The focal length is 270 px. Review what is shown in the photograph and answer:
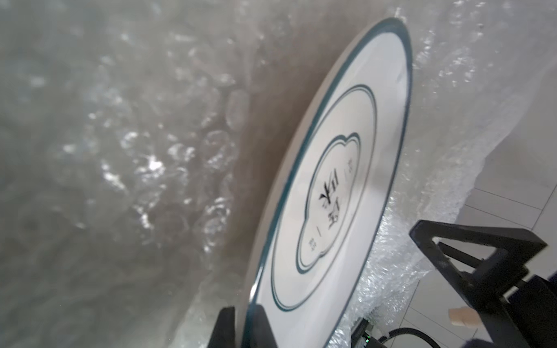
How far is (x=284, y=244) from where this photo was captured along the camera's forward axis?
131 mm

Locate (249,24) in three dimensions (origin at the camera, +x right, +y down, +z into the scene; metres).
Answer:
(-0.008, -0.038, 0.071)

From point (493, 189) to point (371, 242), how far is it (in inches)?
18.13

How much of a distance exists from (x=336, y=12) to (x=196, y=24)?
2.33 inches

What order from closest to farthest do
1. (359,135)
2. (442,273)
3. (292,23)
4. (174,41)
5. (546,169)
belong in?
(174,41)
(292,23)
(359,135)
(442,273)
(546,169)

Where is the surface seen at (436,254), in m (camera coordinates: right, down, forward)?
(0.131, 0.063, 0.255)

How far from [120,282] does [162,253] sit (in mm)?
13

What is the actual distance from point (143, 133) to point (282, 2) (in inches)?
2.09

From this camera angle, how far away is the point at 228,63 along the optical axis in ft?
0.231

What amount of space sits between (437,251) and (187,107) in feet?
0.845

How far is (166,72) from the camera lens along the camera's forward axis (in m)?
0.057

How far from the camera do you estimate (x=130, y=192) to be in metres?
0.062

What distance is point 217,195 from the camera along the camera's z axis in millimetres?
87

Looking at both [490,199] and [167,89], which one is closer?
[167,89]

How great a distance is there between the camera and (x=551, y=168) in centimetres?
51.5

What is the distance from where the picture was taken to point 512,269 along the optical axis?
235 millimetres

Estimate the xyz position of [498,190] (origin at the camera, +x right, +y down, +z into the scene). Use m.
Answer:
(0.401, 0.025, 0.562)

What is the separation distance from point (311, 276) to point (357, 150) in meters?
0.077

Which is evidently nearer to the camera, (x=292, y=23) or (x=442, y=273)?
(x=292, y=23)

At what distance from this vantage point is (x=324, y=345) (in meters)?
0.214

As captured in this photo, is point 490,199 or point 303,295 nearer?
point 303,295

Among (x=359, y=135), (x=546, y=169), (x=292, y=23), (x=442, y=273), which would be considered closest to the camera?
(x=292, y=23)

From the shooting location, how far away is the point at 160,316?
8.8cm
